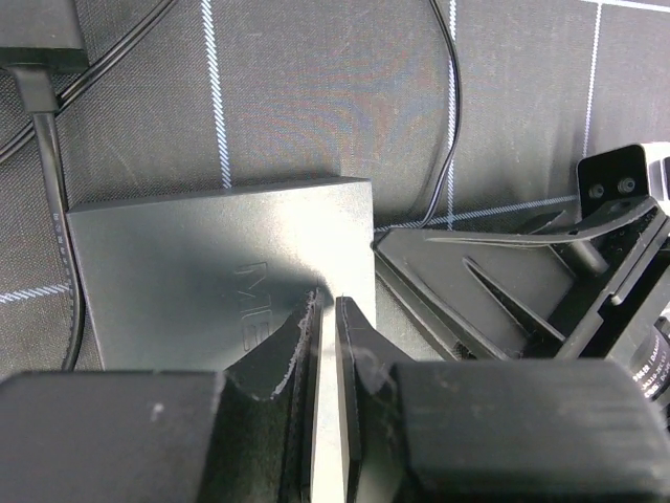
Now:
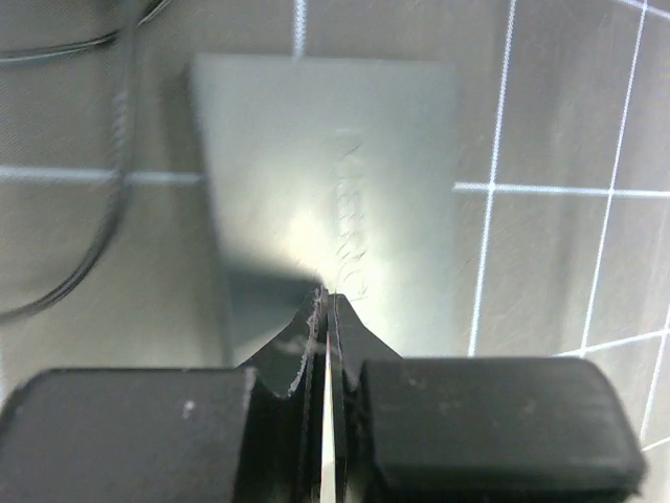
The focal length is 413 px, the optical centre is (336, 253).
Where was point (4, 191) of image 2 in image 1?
out of view
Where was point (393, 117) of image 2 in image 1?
[333, 173]
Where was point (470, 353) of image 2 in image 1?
hidden
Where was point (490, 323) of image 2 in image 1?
hidden
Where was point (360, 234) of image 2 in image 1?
hidden
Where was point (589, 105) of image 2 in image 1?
[549, 113]
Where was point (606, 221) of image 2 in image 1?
hidden
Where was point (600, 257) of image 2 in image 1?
hidden
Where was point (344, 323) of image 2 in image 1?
on the gripper
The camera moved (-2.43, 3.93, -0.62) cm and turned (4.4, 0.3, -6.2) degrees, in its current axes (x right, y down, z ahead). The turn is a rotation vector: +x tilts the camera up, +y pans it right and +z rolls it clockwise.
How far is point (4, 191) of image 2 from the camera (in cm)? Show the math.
Same point in image 1: out of view, so can't triangulate
Depth ~ 12.8 cm
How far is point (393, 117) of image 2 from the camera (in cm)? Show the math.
Same point in image 1: (333, 173)
Lens distortion: small
Without the rotation = (333, 173) rotated by (-4.4, -0.3, 6.2) degrees = (338, 205)
Parallax in y = 205 - 117 = 88 px
Pixels from centre = 205 - 253 = -48 px
Depth = (focal length * move down - pixels from centre * move ahead) / parallax = (413 * 3.93 - (-48) * (-0.62)) / 88 = (1623.09 - 29.76) / 88 = 1593.33 / 88 = 18.1 cm
